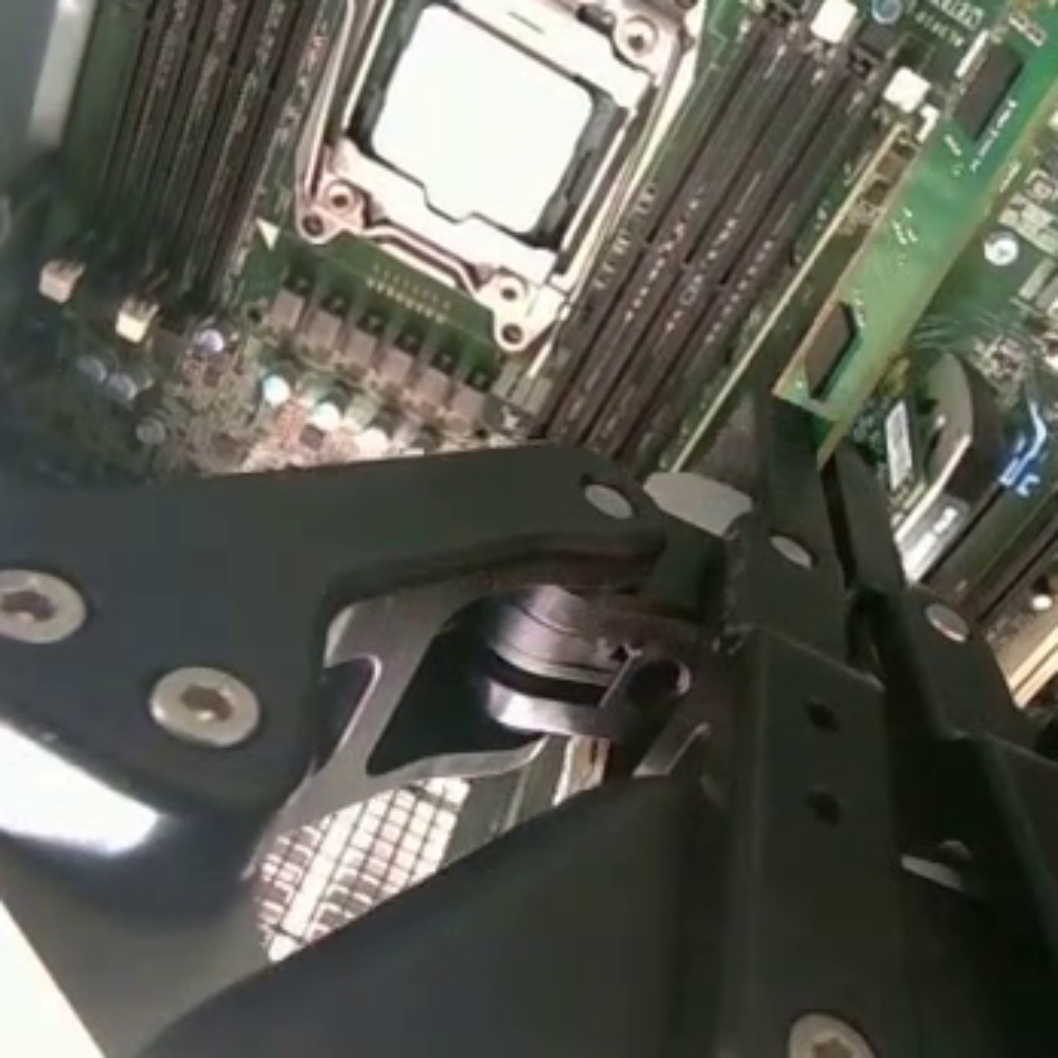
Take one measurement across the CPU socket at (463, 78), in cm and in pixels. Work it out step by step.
Actual size ≈ 7.6 cm
Opposite edges: (346, 14), (642, 178)
Size in pixels = √((642 - 346)² + (178 - 14)²) = 338 px
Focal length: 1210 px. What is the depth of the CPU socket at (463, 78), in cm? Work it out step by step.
Depth = focal length × actual size / size in pixels = 1210 × 7.6 / 338 = 27.2 cm
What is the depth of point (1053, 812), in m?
0.10
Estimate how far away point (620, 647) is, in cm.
11.8
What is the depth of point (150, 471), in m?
0.35
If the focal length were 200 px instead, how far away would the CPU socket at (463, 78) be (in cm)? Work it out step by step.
Depth = focal length × actual size / size in pixels = 200 × 7.6 / 338 = 4.5 cm
